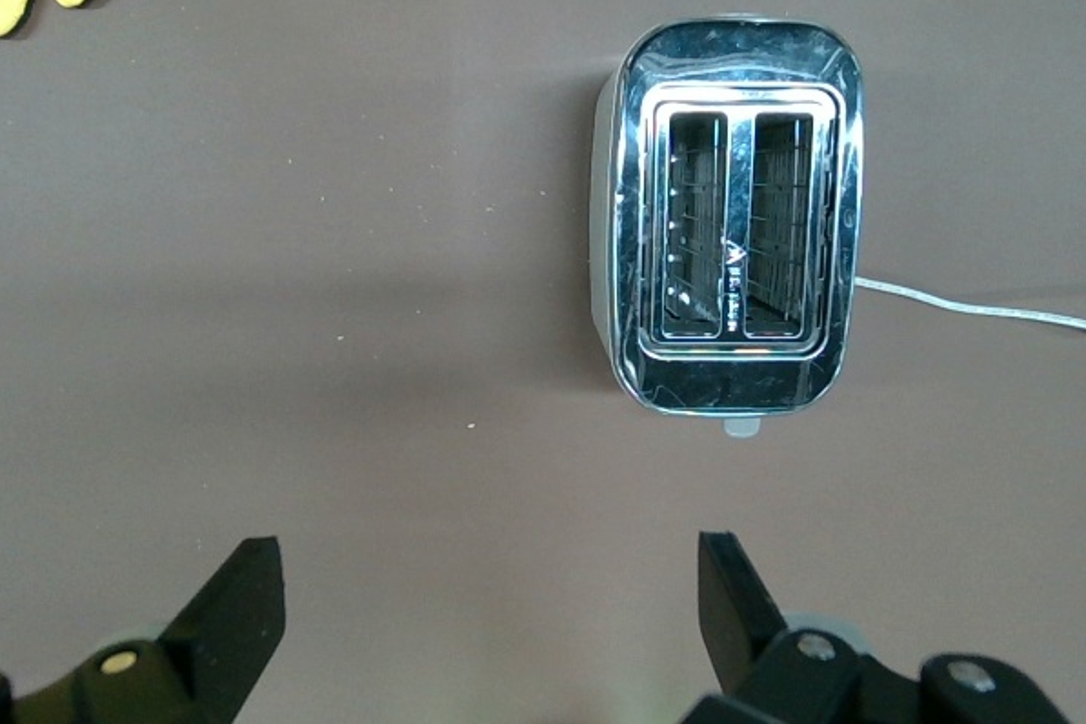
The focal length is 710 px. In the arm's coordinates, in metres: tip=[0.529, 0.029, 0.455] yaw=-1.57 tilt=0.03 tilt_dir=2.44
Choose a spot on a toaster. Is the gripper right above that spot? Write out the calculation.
Toaster: at (734, 270)
Spot straight below the gripper: (531, 284)
Offset right in the image ≈ 0.131 m
Offset up in the image ≈ 0.032 m
Image right, in the arm's axes = (cos(yaw), sin(yaw)) = (cos(-1.57), sin(-1.57)) = (0.001, -1.000)
Image up, in the arm's axes = (-sin(yaw), cos(yaw)) = (1.000, 0.001)
Move = offset right · image right + offset up · image up = 0.131 · (0.001, -1.000) + 0.032 · (1.000, 0.001) = (0.032, -0.131) m
New position = tip + move = (0.529, 0.029) + (0.032, -0.131) = (0.561, -0.102) m
Distance to move = √(0.032² + (-0.131)²) = 0.135 m
Lined up (within 0.02 m)? 0.135 ≥ 0.02, so no
